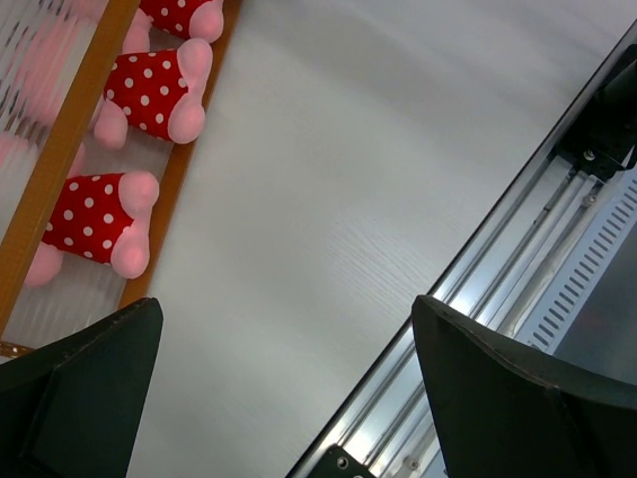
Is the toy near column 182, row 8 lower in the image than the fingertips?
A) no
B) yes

A

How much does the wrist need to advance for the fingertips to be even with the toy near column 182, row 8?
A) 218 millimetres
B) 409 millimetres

B

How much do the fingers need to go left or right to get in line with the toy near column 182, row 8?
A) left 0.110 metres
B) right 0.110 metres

A

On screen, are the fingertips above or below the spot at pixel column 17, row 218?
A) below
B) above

A

